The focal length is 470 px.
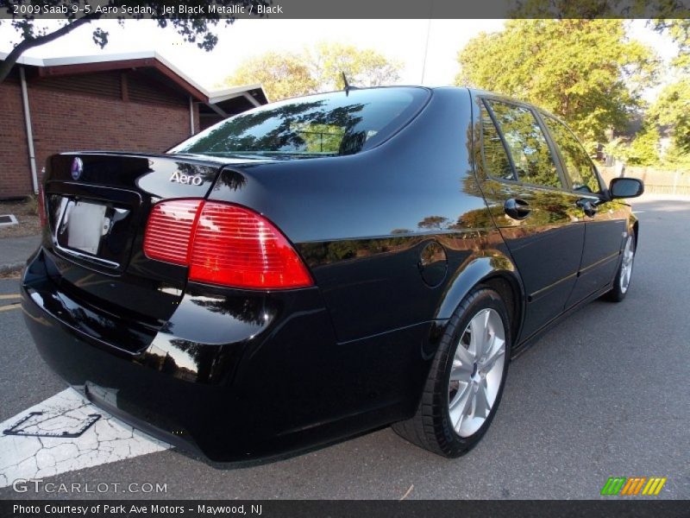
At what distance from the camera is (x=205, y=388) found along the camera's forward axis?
54.1 inches

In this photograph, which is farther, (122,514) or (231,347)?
(122,514)

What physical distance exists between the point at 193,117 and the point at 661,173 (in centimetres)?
3096

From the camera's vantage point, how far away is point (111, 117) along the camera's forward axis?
12484 millimetres

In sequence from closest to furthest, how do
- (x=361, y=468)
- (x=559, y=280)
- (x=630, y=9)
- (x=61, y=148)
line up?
(x=361, y=468) → (x=559, y=280) → (x=61, y=148) → (x=630, y=9)

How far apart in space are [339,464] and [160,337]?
42.1 inches

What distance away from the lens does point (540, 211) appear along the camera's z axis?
2.56m

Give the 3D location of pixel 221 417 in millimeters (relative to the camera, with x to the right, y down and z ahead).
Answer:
(-369, 471, 1396)

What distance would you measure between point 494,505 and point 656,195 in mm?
33318

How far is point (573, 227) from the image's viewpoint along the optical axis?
116 inches

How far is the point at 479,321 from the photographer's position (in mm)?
2135

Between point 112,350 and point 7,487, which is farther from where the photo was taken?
point 7,487

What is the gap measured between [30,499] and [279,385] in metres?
1.20

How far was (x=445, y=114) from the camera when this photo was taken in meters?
2.15

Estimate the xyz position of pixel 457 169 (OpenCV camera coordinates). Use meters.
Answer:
(0.50, -0.39, 2.07)

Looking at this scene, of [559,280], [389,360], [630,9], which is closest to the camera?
[389,360]

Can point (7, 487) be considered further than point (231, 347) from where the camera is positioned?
Yes

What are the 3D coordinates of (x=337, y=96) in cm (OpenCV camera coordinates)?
(-4, -88, 255)

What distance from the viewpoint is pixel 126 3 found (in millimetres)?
8133

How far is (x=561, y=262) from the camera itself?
2.88 metres

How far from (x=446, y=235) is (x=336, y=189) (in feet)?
1.82

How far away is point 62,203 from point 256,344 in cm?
122

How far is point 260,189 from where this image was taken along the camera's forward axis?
141 cm
